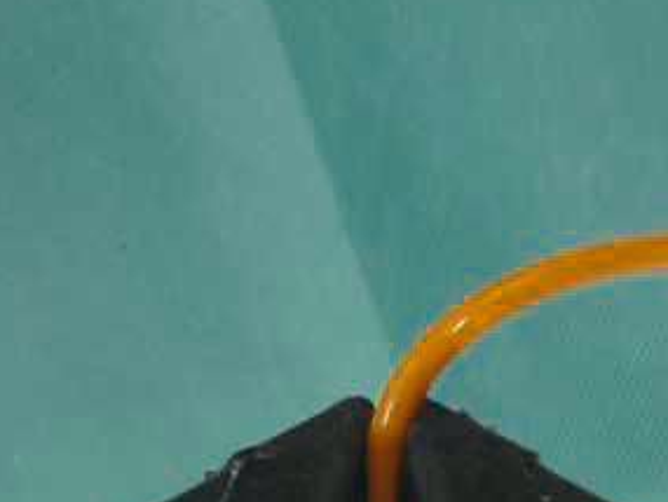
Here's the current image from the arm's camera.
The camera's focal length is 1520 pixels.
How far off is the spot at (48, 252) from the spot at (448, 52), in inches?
3.4 in
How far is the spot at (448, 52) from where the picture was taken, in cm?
27.9 cm
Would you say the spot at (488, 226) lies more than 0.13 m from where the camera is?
yes
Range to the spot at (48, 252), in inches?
11.6 in
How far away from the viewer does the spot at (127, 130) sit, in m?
0.289 m
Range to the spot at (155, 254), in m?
0.293 m
